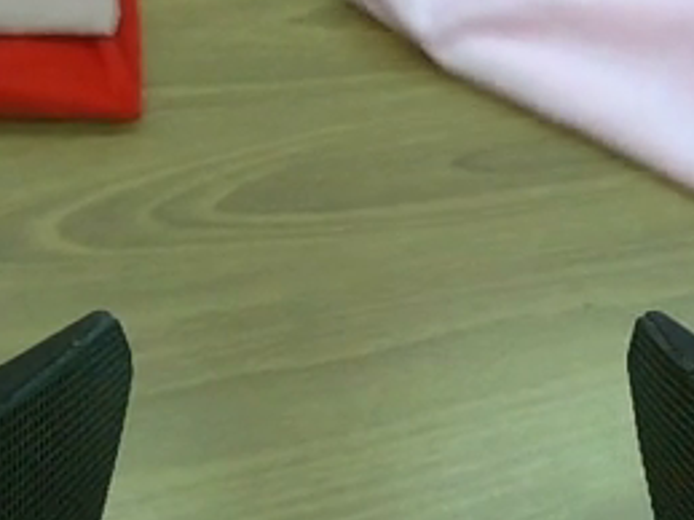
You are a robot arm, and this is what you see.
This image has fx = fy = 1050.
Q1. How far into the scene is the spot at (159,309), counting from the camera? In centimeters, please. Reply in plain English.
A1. Depth: 37.6 cm.

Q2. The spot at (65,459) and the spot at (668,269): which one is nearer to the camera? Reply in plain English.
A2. That would be the spot at (65,459).

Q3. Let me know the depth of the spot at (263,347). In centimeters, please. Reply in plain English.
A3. I'd estimate 37.7 cm.

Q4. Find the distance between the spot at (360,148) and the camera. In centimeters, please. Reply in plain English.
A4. Somewhere near 41.3 cm.

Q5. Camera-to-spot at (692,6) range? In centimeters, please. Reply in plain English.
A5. 46.7 cm.

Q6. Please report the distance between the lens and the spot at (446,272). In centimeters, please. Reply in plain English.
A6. I'd say 40.0 cm.

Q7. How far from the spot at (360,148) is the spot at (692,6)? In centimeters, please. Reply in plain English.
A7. Looks like 17.8 cm.

